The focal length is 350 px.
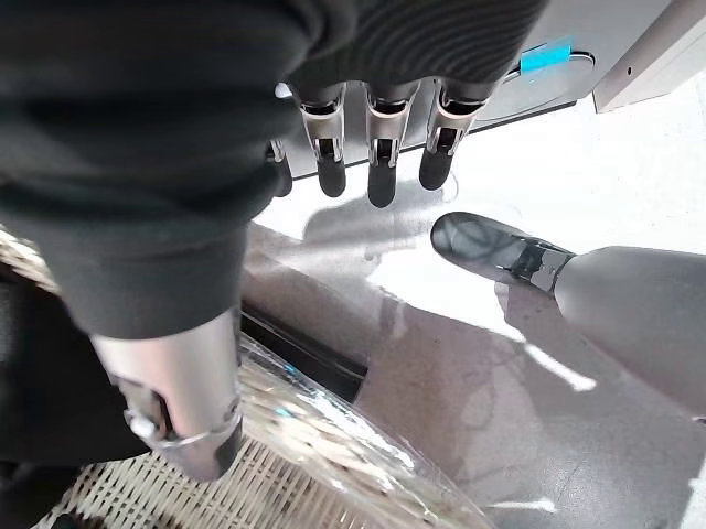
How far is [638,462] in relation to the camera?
42.2 centimetres

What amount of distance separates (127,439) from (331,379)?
0.35 m

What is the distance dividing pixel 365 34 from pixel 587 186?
47.5cm

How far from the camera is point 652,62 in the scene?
27.5 cm

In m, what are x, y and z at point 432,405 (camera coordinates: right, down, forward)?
(0.131, 0.168, 0.474)

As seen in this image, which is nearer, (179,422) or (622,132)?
(179,422)

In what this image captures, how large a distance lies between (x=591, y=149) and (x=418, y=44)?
47.3 cm

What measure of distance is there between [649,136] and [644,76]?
13.6 centimetres

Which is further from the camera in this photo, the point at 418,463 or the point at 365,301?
the point at 365,301

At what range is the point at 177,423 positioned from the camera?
0.234 ft

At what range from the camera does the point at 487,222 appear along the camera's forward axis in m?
0.44

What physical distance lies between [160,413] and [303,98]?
111 mm

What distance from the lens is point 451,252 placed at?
17.95 inches

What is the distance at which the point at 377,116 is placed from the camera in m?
0.14

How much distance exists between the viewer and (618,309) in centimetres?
21.5

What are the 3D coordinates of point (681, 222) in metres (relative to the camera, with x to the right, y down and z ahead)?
(0.403, -0.069, 0.404)

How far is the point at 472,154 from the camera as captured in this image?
453 mm

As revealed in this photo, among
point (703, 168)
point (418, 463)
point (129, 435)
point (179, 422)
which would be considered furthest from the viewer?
point (703, 168)

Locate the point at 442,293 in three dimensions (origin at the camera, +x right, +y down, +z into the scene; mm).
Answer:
(144, 17, 470)

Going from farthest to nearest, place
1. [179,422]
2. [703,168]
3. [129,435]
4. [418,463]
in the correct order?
1. [703,168]
2. [129,435]
3. [418,463]
4. [179,422]

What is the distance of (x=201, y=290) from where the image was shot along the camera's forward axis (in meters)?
0.06

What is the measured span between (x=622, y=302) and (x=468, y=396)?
289 mm

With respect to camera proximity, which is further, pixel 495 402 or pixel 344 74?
pixel 495 402
